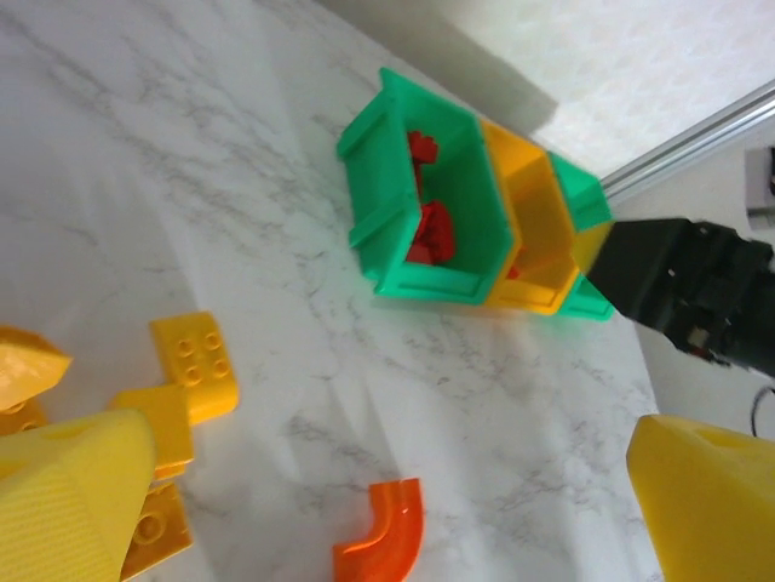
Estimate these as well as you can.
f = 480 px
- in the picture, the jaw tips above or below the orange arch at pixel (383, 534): Above
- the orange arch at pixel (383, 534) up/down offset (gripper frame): Down 0.208 meters
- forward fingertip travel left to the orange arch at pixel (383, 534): 0.114 meters
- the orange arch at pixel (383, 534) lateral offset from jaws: Left 0.005 meters
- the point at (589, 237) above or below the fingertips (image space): Above
